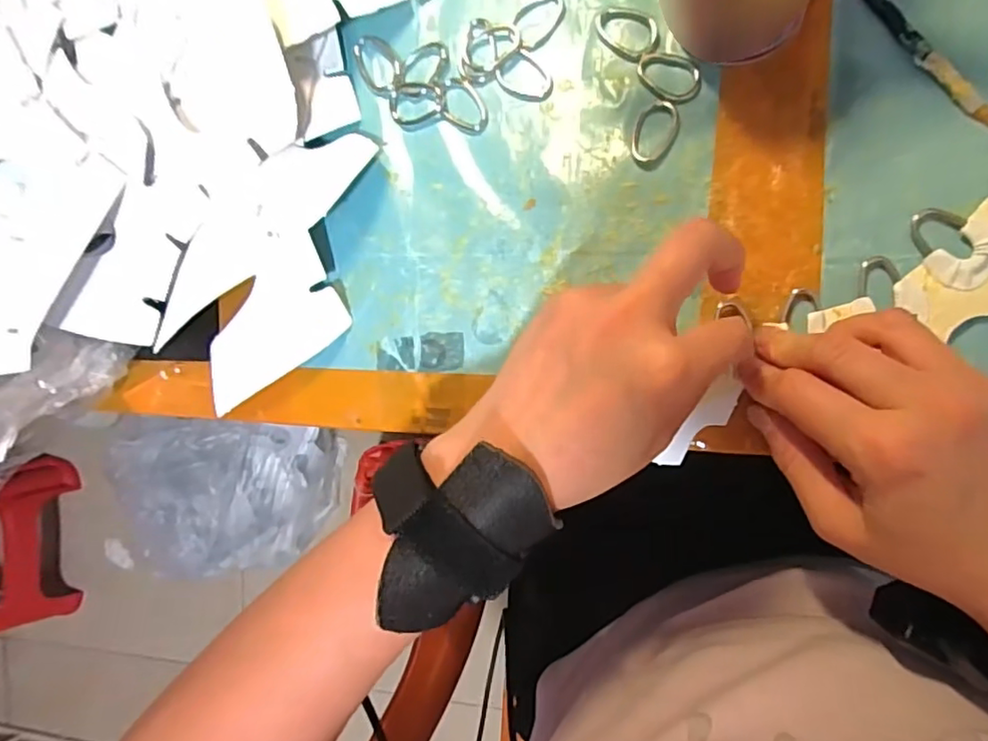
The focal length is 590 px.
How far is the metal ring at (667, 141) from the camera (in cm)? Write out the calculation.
Opposite edges: (666, 101), (642, 169)
True span ≈ 3.3 cm
Span in the image = √((666 − 642)² + (169 − 101)²) = 72 px
Distance from the camera = focal length × true span ÷ span in the image = 590 × 3.3 ÷ 72 = 27.0 cm
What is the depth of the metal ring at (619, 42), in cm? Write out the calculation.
Opposite edges: (596, 34), (660, 34)
True span ≈ 2.9 cm
Span in the image = 660 − 596 = 64 px
Distance from the camera = focal length × true span ÷ span in the image = 590 × 2.9 ÷ 64 = 26.7 cm
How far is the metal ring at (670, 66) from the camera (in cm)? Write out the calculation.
Opposite edges: (637, 77), (702, 77)
True span ≈ 3.0 cm
Span in the image = 702 − 637 = 65 px
Distance from the camera = focal length × true span ÷ span in the image = 590 × 3.0 ÷ 65 = 27.2 cm
